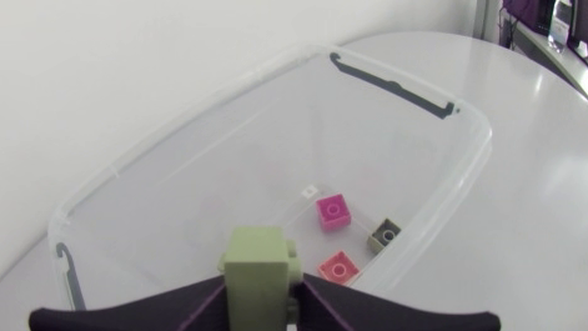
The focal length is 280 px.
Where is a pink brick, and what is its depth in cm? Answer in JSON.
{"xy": [332, 207], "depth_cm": 30.8}
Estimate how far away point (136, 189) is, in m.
0.210
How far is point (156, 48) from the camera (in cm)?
37.5
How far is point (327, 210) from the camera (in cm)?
30.7
